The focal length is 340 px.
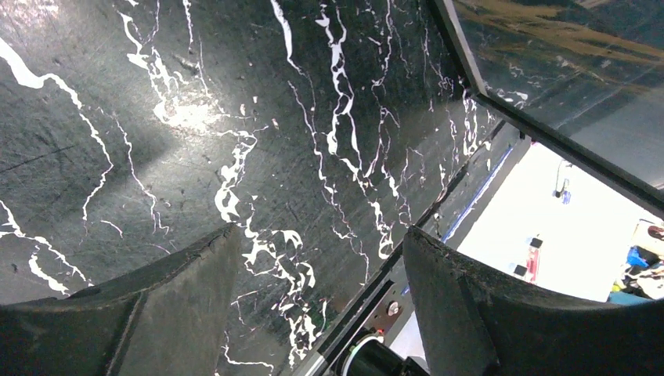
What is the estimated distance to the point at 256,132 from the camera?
0.239m

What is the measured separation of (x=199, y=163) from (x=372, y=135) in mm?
173

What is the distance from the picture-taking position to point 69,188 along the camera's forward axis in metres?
0.171

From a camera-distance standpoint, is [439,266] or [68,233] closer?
[439,266]

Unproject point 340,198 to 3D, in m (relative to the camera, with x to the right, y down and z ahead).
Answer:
(0.014, 0.007, 0.321)

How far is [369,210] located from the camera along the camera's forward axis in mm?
362

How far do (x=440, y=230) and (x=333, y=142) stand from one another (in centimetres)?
28.5

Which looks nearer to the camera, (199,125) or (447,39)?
(199,125)

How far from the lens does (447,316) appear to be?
9.6cm

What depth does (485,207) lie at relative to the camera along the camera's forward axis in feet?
1.983

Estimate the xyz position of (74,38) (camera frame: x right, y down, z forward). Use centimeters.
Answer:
(-11.7, -7.1, 15.6)

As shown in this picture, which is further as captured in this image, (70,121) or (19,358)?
(70,121)

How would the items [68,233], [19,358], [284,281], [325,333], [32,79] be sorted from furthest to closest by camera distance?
1. [325,333]
2. [284,281]
3. [68,233]
4. [32,79]
5. [19,358]

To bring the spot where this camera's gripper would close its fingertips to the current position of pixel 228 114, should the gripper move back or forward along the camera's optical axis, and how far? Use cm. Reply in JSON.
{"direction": "forward", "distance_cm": 7.0}

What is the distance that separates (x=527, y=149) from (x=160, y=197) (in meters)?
0.711

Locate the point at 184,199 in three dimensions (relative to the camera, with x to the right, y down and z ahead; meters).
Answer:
(-0.090, 0.005, 0.215)

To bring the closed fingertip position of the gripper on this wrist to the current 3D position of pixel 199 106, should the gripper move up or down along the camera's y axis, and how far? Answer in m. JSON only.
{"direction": "up", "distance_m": 0.069}

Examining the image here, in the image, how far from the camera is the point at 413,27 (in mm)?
327

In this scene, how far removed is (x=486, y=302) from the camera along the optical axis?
73 mm

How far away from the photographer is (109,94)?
0.171 meters

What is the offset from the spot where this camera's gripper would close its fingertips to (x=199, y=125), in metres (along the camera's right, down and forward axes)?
(-0.076, -0.058, 0.060)

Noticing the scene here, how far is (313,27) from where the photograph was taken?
24.7cm

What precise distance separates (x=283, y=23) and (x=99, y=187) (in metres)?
0.153

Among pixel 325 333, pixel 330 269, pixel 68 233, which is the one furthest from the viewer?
pixel 325 333

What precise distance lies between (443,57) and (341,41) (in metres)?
0.165

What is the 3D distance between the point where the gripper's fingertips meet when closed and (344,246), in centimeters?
20.3

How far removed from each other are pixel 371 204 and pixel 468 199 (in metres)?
0.261
